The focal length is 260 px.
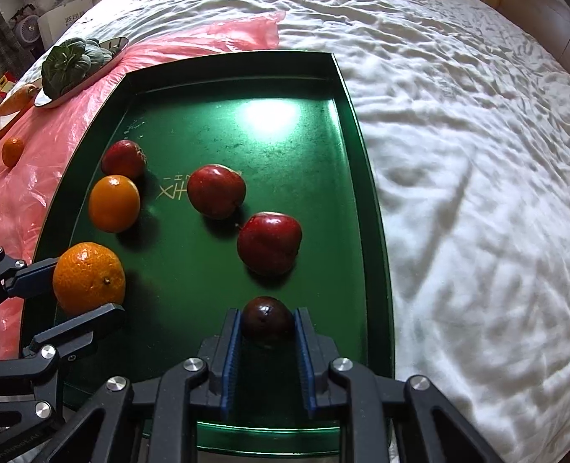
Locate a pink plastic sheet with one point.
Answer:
(23, 135)

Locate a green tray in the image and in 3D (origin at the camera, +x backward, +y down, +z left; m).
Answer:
[366, 164], at (-0.141, -0.039, -0.047)

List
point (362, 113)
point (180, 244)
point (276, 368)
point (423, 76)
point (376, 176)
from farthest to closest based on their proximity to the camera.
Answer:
point (423, 76) → point (362, 113) → point (376, 176) → point (180, 244) → point (276, 368)

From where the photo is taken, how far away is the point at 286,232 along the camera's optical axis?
0.122 meters

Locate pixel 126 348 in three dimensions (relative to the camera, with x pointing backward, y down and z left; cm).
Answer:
(-12.1, 6.9, 9.4)

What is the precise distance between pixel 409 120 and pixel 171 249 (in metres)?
0.222

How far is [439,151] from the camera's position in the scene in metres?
0.182

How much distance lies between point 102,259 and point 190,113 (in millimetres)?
154

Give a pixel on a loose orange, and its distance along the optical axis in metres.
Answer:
(114,203), 0.131 metres

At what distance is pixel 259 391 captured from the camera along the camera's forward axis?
0.115 metres

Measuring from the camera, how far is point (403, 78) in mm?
230

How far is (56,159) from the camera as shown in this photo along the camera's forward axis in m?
0.168

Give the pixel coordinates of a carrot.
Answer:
[16, 98]

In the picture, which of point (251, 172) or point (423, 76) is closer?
point (251, 172)

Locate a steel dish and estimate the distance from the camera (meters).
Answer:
(81,86), 0.234 meters

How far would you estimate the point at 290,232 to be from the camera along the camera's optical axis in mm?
123

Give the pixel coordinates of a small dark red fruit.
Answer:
(267, 316)

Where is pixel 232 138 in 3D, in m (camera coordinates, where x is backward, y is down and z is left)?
(-0.189, -0.073, 0.040)

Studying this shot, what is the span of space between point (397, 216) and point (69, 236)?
0.241m

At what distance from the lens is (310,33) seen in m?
0.267

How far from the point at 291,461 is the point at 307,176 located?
176 millimetres

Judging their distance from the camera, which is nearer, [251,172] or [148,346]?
[148,346]

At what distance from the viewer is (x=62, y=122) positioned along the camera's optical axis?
0.641 ft
